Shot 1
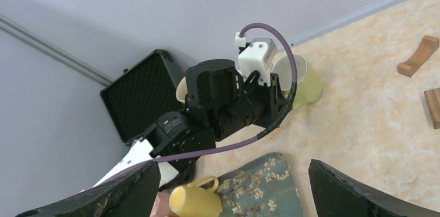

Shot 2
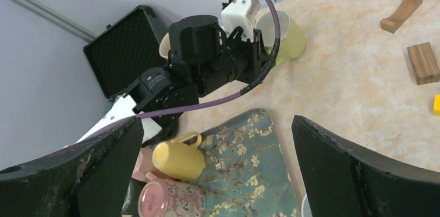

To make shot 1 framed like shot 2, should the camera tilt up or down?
down
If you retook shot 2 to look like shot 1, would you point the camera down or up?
up
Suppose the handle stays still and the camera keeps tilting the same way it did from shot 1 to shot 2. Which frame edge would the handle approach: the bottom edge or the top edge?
the top edge
